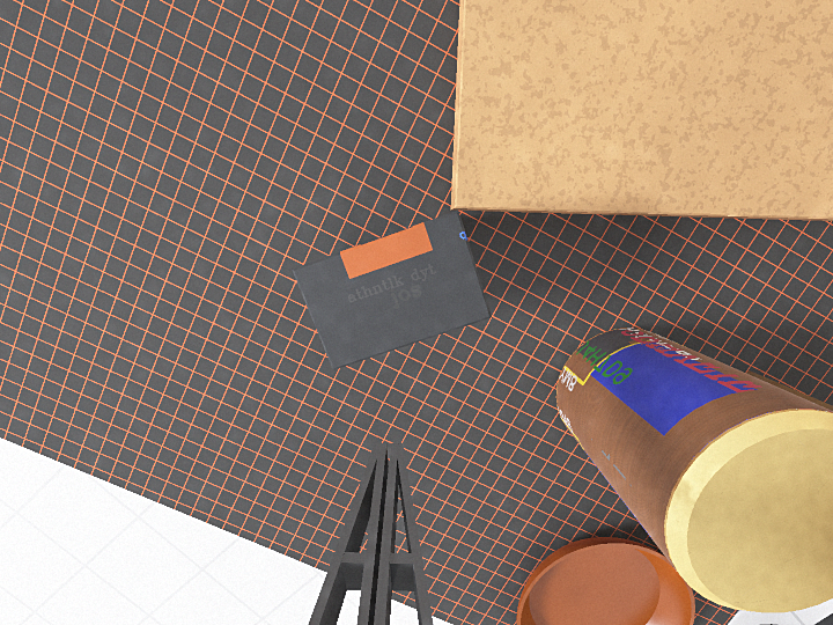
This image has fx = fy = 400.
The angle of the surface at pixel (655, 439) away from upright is 0 deg.
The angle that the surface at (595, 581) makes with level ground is 0 deg.
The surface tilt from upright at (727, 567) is 90 deg.
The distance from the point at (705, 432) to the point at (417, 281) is 10.4 centimeters.
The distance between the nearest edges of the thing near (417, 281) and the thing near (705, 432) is 7.5 centimeters.
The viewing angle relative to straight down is 12 deg.
